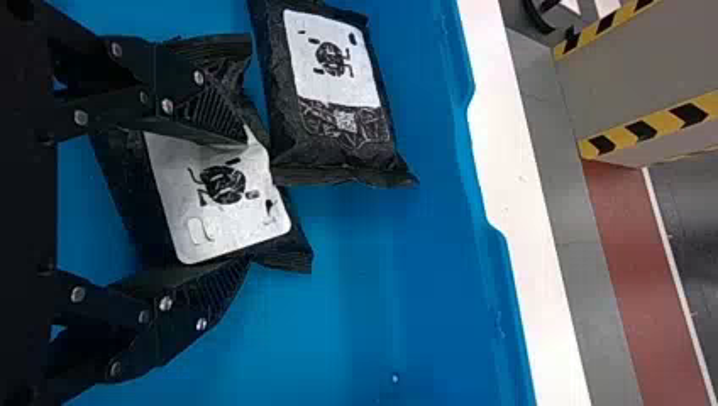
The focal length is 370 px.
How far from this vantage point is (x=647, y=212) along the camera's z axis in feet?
6.945

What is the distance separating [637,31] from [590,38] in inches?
9.26

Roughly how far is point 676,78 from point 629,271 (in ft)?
3.088

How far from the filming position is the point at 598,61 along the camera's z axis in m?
1.985

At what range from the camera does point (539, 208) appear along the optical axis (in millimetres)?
328

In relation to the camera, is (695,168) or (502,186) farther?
(695,168)

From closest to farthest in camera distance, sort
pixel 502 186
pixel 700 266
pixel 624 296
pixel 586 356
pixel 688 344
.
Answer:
pixel 502 186 → pixel 586 356 → pixel 624 296 → pixel 688 344 → pixel 700 266

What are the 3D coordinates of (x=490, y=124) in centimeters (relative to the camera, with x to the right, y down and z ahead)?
(11.0, -6.7, 31.9)

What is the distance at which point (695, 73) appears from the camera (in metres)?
1.633

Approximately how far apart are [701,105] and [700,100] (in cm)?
2.4

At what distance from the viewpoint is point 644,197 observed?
2.144 meters

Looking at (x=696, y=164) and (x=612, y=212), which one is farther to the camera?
(x=696, y=164)

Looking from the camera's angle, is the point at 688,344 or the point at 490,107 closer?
the point at 490,107

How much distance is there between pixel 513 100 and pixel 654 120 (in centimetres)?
191.2

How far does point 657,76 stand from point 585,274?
1028mm

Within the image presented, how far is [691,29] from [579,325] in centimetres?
142.4

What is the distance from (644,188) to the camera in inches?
85.69

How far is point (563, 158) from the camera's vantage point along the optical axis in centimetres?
178.5

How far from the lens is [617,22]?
75.25 inches

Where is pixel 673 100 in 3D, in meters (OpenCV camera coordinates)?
(1.437, -0.471, 1.693)

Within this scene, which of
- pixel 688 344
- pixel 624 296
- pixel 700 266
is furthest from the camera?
pixel 700 266

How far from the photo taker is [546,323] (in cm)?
29.1

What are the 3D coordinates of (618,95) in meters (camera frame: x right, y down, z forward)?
(1.322, -0.551, 1.889)
